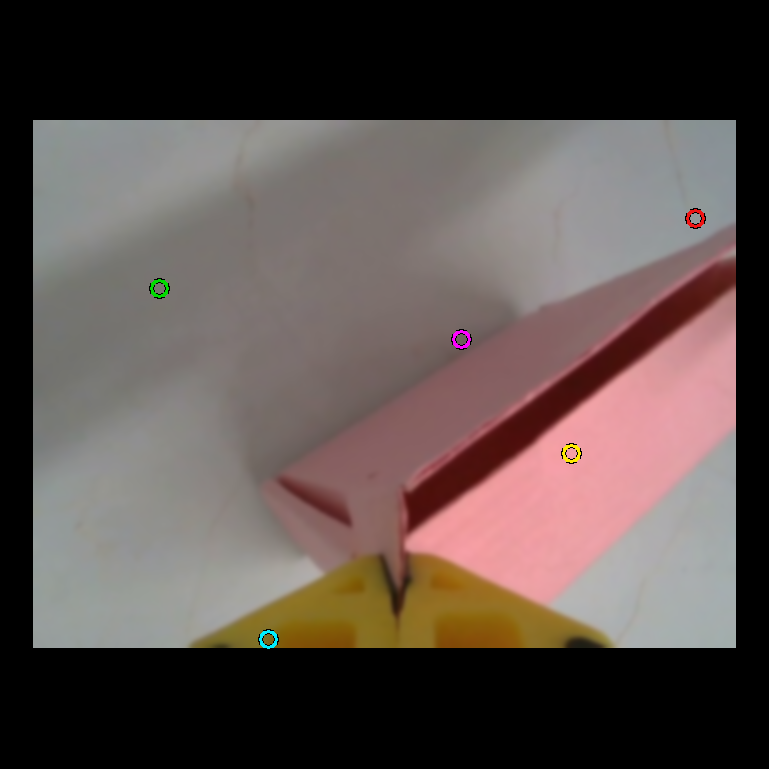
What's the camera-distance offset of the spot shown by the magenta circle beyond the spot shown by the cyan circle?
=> 7.6 inches.
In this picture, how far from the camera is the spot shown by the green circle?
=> 8.4 inches.
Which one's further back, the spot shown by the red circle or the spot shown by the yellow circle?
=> The spot shown by the red circle.
